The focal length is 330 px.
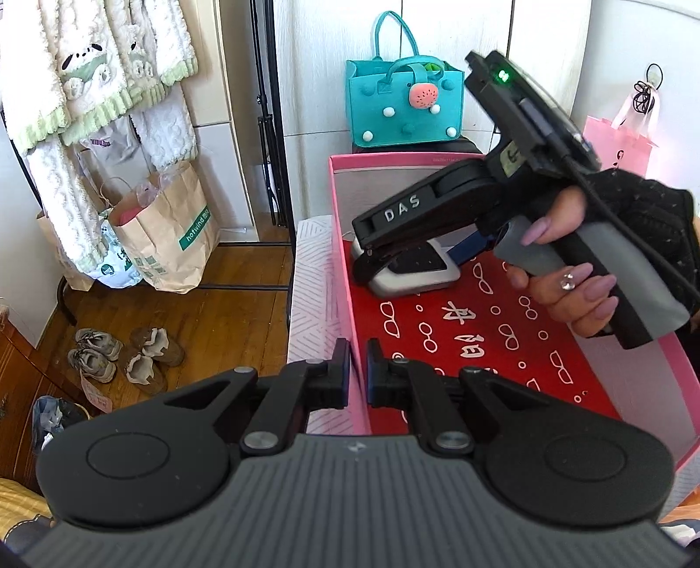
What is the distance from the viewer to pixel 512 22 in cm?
70.3

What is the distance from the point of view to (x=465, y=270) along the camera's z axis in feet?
0.949

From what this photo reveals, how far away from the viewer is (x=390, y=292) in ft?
0.830

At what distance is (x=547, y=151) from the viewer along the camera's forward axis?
0.134m

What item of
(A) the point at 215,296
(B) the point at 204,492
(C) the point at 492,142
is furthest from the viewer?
(A) the point at 215,296

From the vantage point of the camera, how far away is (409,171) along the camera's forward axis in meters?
0.269

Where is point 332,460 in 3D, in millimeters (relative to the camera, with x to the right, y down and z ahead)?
(-4, 36, 55)

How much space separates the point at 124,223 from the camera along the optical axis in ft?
2.580

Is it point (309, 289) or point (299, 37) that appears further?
point (299, 37)

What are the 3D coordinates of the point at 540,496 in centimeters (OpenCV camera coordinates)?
(3.3, 4.0, 4.0)

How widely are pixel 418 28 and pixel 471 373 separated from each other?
96.2 cm

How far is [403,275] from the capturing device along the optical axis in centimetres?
26.3

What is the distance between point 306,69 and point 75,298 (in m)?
1.287

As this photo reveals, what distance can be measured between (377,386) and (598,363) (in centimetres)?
22.0

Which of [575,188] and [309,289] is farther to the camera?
[309,289]

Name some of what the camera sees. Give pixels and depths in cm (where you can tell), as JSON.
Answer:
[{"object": "teal felt bag", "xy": [405, 105], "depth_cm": 72.2}, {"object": "pink bag", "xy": [617, 144], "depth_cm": 70.3}, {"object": "red patterned floor", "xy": [481, 332], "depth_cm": 23.9}, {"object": "router", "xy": [420, 273], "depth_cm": 26.7}, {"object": "pink box", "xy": [339, 245]}]

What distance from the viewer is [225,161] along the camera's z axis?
3.455 ft

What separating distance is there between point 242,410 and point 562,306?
16.6cm
